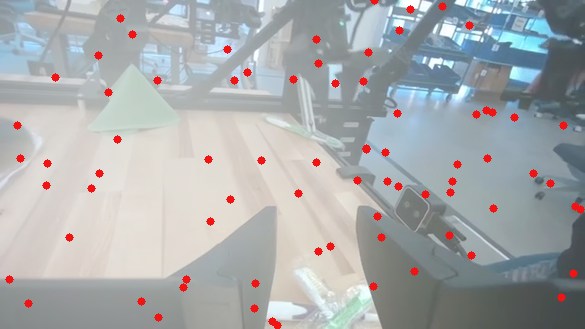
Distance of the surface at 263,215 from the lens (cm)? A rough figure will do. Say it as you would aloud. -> Nine centimetres
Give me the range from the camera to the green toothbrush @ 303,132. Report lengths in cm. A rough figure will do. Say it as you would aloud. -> Sixty centimetres
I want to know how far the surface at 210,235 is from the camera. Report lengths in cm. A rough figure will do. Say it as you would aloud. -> Thirty-one centimetres
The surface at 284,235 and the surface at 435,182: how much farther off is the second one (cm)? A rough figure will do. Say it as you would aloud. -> Two hundred eight centimetres
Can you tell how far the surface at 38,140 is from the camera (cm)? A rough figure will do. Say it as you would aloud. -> Forty-one centimetres
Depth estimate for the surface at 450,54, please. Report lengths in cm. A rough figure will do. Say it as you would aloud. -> Four hundred forty-six centimetres
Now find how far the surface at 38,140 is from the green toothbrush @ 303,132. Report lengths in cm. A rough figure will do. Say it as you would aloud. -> Forty-two centimetres
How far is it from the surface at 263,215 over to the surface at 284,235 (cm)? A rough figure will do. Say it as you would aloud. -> Twenty-four centimetres
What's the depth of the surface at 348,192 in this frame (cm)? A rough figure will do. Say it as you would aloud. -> Forty-three centimetres
